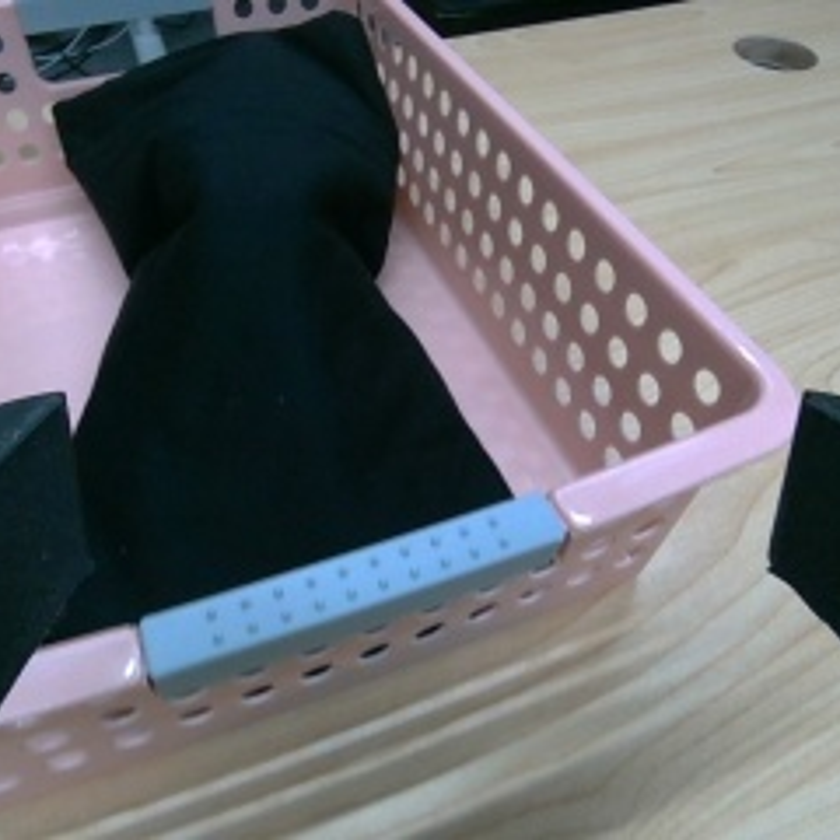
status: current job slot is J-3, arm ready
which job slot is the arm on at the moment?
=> the arm is on job slot J-3.
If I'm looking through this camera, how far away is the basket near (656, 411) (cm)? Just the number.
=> 20.7
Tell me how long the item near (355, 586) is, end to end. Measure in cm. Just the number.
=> 8.0
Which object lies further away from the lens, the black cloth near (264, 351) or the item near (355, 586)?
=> black cloth
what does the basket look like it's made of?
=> it looks like it's made of plastic.
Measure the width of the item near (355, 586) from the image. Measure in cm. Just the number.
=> 1.5
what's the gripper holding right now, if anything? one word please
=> nothing
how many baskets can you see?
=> just one
